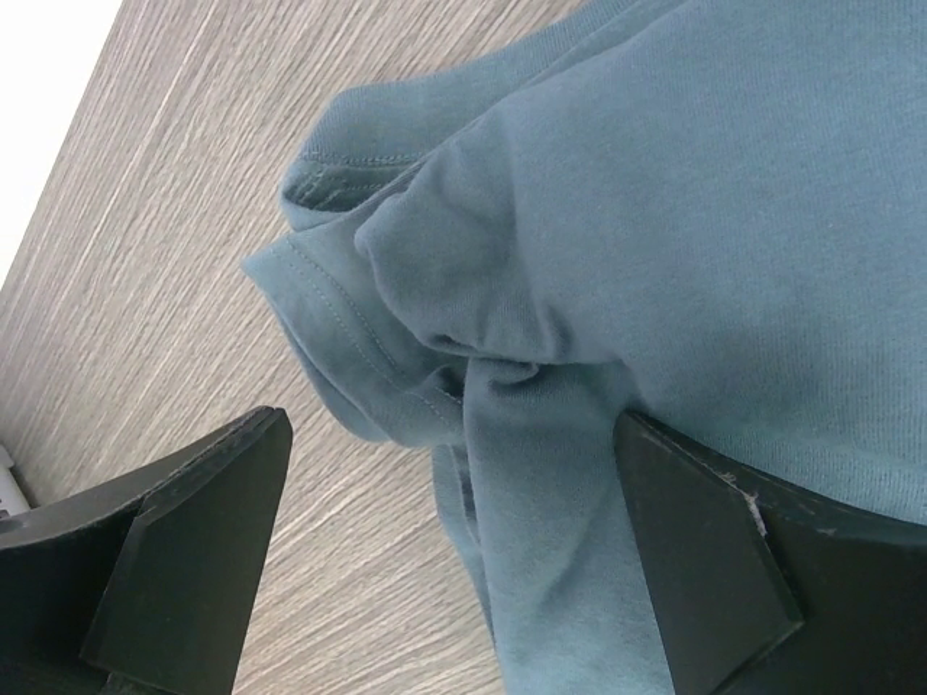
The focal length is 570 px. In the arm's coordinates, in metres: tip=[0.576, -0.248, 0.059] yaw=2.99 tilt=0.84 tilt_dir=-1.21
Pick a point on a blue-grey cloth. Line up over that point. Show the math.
Blue-grey cloth: at (661, 217)
Going straight down, the gripper lands at: (464, 414)
Offset right in the image ≈ 0.049 m
Offset up in the image ≈ 0.051 m
Image right, in the arm's axes = (cos(yaw), sin(yaw)) = (cos(2.99), sin(2.99)) = (-0.989, 0.151)
Image up, in the arm's axes = (-sin(yaw), cos(yaw)) = (-0.151, -0.989)
Move = offset right × image right + offset up × image up = 0.049 × (-0.989, 0.151) + 0.051 × (-0.151, -0.989) = (-0.056, -0.043) m
New position = tip + move = (0.576, -0.248) + (-0.056, -0.043) = (0.520, -0.291) m
Distance to move = √((-0.056)² + (-0.043)²) = 0.071 m
Lined up before the move (within 0.02 m)? 0.071 ≥ 0.02, so no
